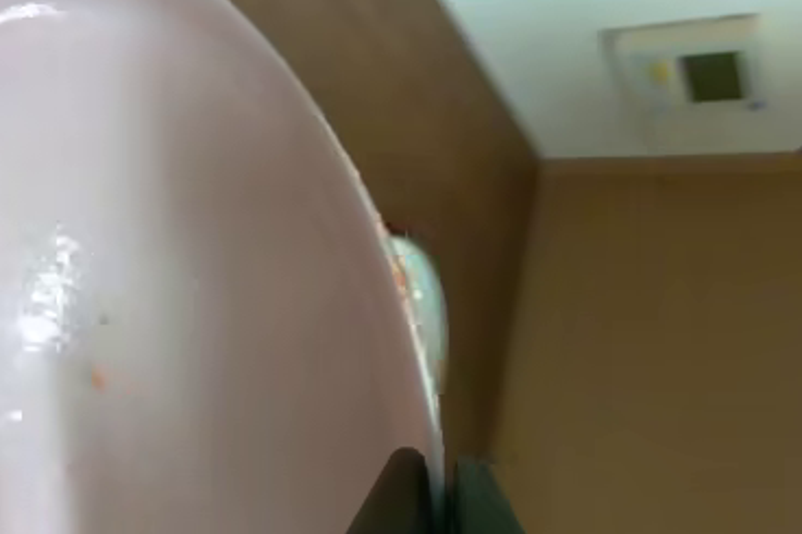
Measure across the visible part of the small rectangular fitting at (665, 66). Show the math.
Physical span ≈ 12.8 cm
Endpoints: (610, 70), (754, 62)
Span in pixels = √((754 − 610)² + (70 − 62)²) = 144 px
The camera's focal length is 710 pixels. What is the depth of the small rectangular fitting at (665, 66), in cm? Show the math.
Distance from the camera = focal length × physical span ÷ span in pixels = 710 × 12.8 ÷ 144 = 63.1 cm
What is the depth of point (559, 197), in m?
0.852
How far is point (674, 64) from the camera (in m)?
0.663
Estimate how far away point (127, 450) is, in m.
0.146
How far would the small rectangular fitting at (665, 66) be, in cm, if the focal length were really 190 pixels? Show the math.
Distance from the camera = focal length × physical span ÷ span in pixels = 190 × 12.8 ÷ 144 = 16.9 cm
